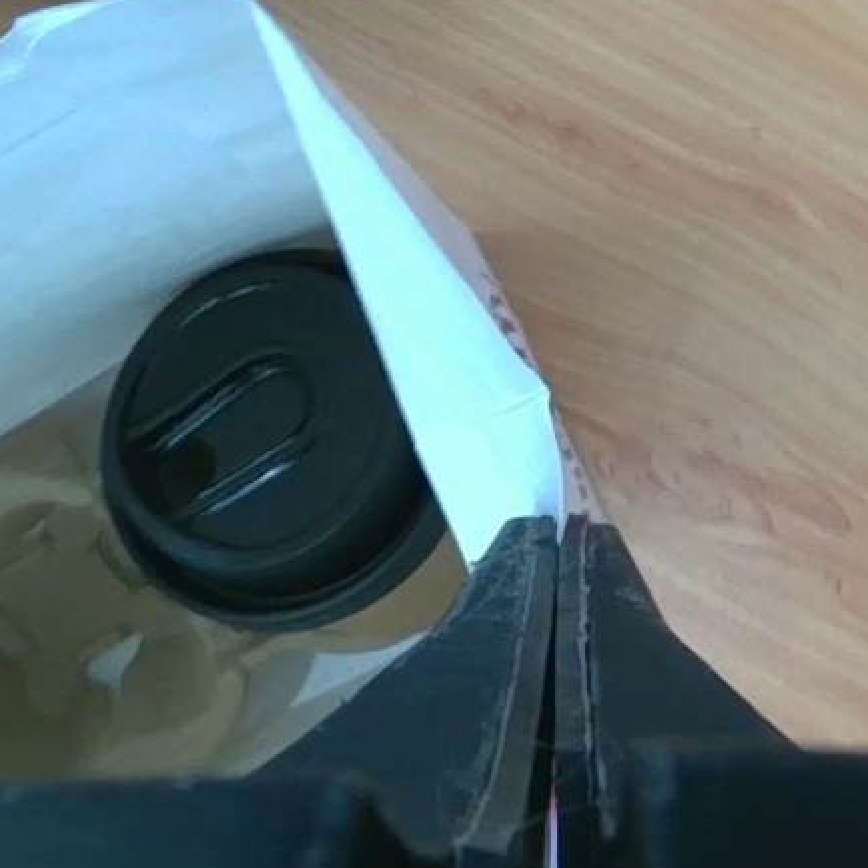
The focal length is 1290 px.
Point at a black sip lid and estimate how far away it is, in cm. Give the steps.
Location: (264, 485)
Opposite edges: (189, 287), (318, 625)
Span in pixels = sqrt((318 - 189)**2 + (625 - 287)**2) = 362 px
True span ~ 8.3 cm
Depth = focal length * true span / span in pixels = 1290 * 8.3 / 362 = 29.6 cm
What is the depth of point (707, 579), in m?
0.407
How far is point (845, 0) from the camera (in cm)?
39.4
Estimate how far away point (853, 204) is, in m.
0.398
